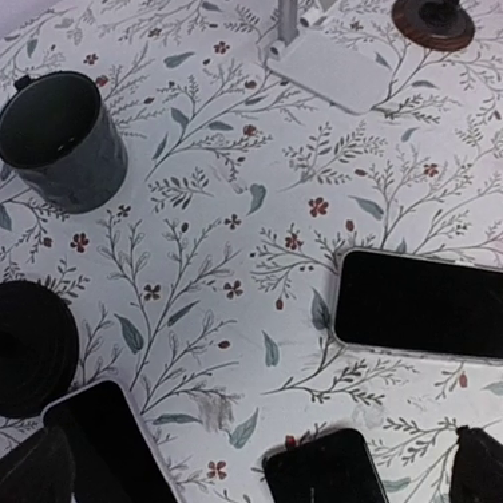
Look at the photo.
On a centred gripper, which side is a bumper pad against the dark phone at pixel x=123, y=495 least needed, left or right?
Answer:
right
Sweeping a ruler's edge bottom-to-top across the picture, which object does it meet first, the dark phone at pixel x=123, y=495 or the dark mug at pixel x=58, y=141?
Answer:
the dark phone
